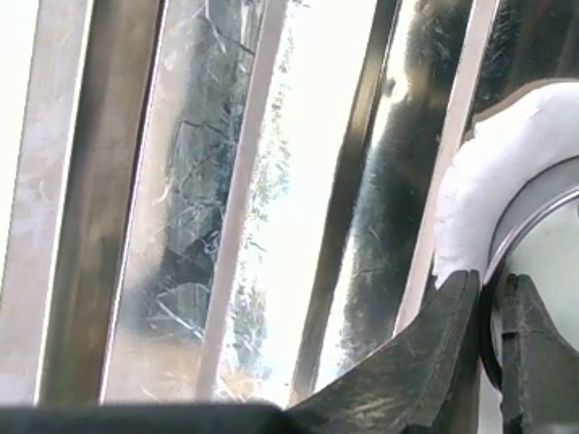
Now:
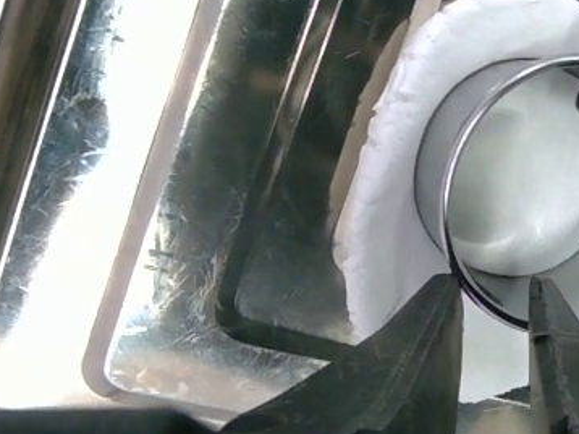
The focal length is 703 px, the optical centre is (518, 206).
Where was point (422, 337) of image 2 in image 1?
on the gripper
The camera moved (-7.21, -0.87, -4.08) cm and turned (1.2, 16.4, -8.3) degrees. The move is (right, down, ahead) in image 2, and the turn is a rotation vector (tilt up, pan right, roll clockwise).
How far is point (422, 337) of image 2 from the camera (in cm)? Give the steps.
Same point in image 1: it moves with the camera, so can't triangulate
Estimated depth ≈ 10.2 cm
